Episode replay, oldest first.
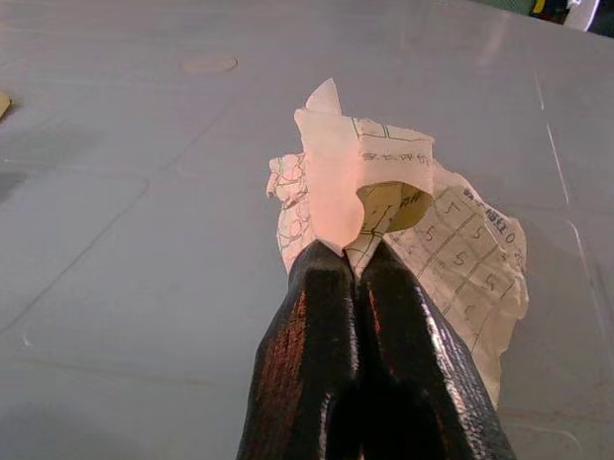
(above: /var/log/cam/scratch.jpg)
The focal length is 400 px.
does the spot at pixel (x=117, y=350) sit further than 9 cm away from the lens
Yes
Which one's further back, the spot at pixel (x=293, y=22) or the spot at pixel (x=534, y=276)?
The spot at pixel (x=293, y=22)
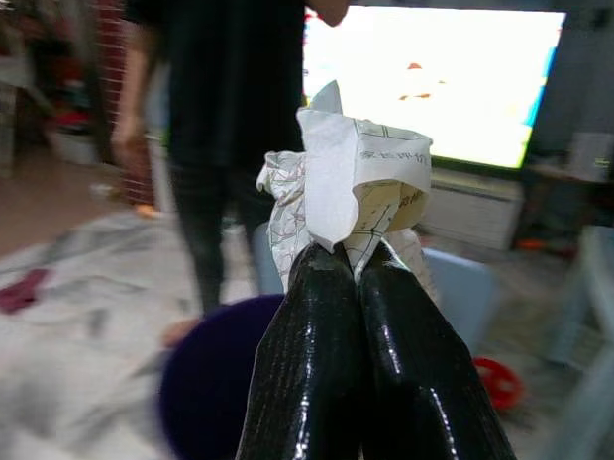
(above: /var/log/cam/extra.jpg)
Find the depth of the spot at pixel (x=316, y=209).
Roughly 9.1 cm
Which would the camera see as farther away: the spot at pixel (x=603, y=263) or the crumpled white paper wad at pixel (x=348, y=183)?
The spot at pixel (x=603, y=263)
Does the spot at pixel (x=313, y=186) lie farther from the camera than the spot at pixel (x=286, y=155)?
No
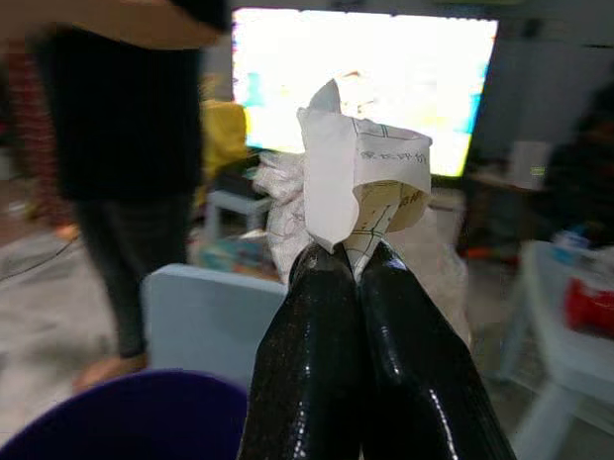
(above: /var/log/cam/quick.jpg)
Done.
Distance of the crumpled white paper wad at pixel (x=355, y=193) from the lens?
Roughly 8.3 cm
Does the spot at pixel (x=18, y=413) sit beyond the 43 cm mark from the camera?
Yes
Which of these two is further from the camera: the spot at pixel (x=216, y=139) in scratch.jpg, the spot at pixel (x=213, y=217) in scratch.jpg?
The spot at pixel (x=216, y=139) in scratch.jpg
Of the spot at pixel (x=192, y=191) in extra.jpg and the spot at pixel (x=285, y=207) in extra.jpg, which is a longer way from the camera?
The spot at pixel (x=192, y=191) in extra.jpg
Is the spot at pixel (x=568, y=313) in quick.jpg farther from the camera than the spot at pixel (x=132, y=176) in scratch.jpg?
Yes
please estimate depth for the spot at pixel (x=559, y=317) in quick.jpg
Roughly 78.8 cm
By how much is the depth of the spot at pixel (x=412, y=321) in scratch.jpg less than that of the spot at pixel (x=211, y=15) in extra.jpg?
75.2 cm
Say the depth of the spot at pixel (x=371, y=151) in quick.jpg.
Roughly 8.7 cm
